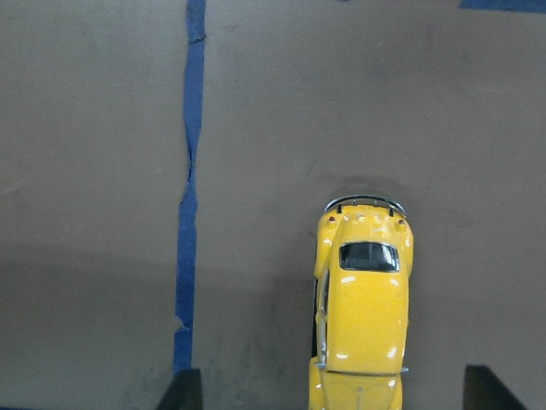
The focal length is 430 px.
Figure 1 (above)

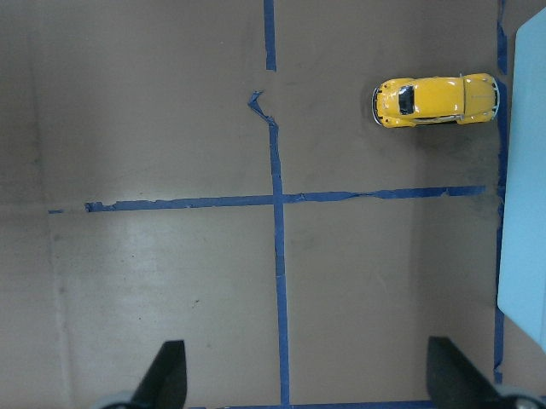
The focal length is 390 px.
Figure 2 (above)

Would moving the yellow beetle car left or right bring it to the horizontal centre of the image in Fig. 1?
left
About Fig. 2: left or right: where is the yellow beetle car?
right
